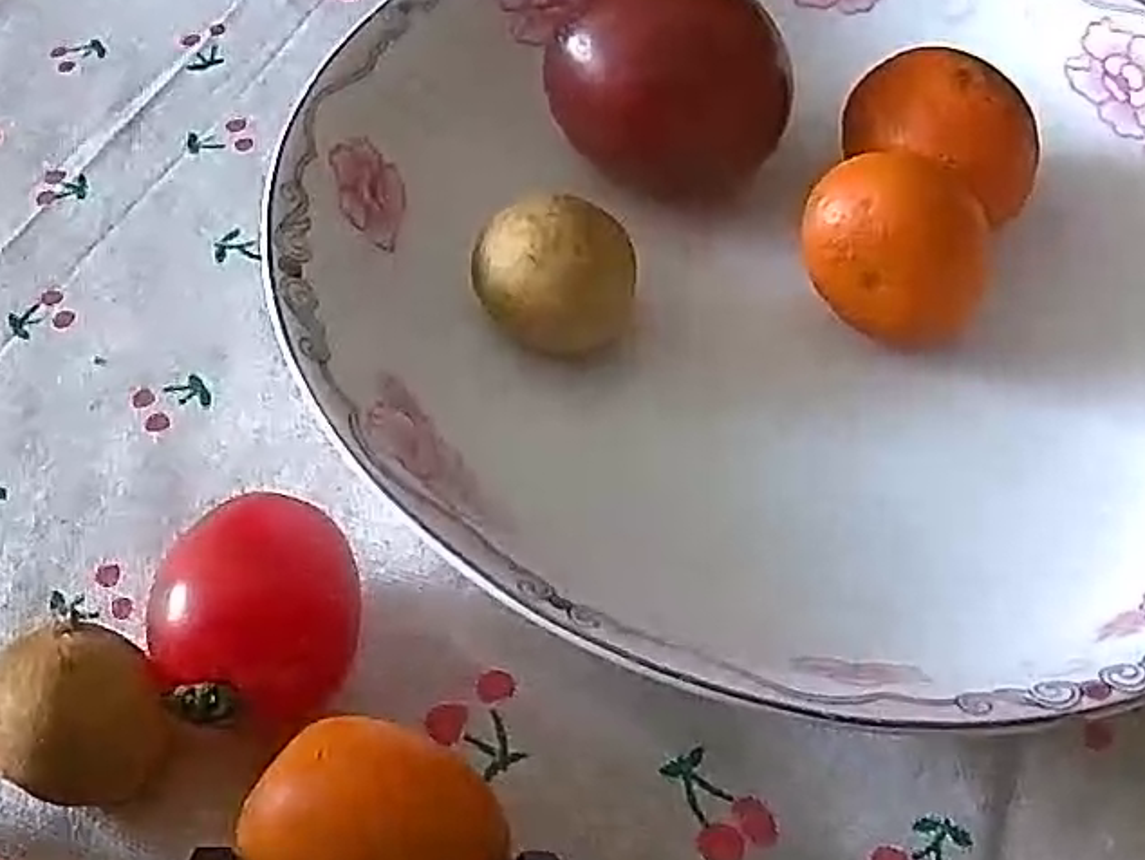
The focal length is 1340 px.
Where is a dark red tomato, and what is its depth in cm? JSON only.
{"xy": [260, 602], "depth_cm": 17.7}
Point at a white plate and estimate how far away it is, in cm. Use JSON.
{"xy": [1053, 514], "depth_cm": 18.7}
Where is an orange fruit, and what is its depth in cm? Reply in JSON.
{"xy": [371, 839], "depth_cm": 14.6}
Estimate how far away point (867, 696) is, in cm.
15.0
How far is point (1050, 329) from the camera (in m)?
0.20
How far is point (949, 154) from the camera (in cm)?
20.1
